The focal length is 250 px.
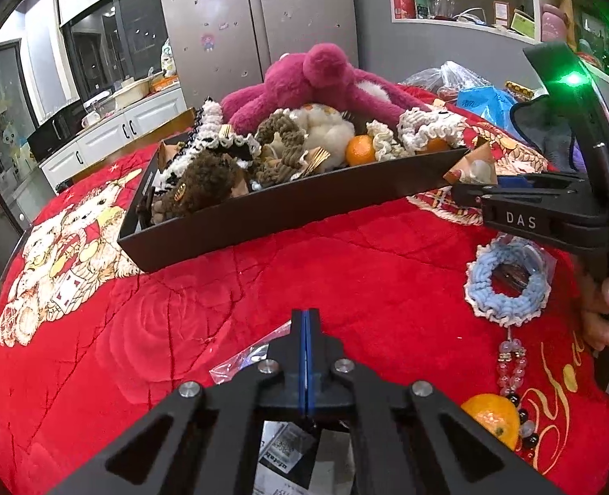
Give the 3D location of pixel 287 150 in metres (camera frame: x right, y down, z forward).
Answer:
(-0.012, -0.066, 0.162)

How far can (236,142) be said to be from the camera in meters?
0.161

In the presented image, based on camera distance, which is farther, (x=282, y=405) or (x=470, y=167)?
(x=470, y=167)

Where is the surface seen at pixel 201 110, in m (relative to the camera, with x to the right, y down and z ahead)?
(-0.114, -0.151, 0.233)

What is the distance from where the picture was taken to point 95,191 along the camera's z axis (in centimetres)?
31.4

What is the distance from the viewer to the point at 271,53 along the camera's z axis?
90.9cm

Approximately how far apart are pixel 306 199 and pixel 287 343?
10.8 centimetres

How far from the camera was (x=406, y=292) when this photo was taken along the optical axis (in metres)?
0.141

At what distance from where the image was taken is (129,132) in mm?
1225

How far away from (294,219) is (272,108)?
11.6 cm

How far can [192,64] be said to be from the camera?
831 mm

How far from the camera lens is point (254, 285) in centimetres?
15.9

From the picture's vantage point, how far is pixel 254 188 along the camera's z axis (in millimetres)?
186

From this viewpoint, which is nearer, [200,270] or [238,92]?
[200,270]

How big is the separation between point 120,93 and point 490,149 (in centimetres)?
189.5

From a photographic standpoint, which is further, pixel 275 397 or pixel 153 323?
pixel 153 323

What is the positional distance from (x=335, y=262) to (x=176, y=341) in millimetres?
115

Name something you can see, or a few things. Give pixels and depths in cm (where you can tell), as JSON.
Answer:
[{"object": "orange snack packet", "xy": [475, 164], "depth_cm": 16.6}, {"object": "clear plastic packet", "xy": [241, 361]}, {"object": "pink plush bear", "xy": [311, 82], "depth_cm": 17.2}, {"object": "black tray", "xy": [294, 205], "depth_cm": 17.7}, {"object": "tangerine", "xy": [493, 418]}, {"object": "blue crochet ring", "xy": [507, 283]}]
